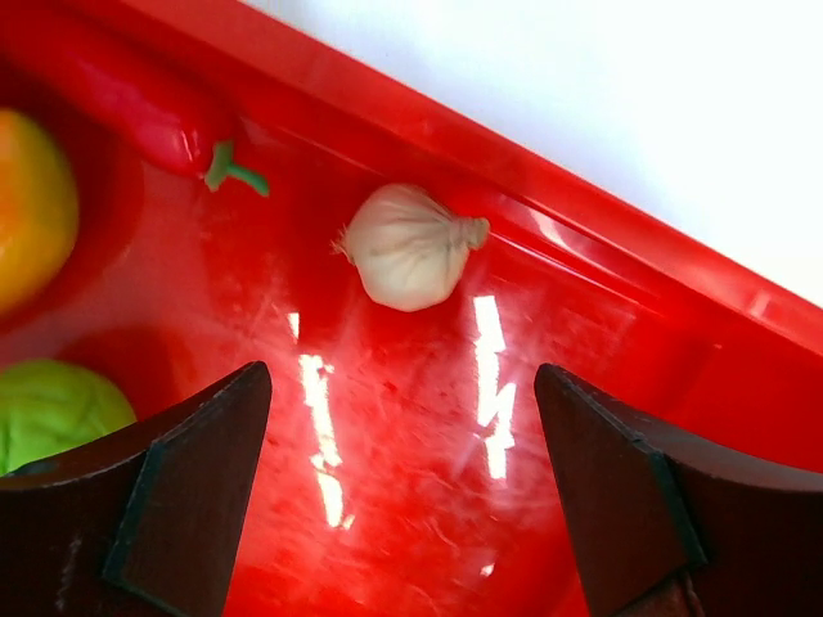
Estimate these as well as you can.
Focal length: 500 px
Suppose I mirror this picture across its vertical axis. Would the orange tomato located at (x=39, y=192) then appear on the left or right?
Right
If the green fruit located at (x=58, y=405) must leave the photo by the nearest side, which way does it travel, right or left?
Left
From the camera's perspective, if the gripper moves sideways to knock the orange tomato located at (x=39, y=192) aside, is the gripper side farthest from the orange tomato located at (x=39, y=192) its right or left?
Right
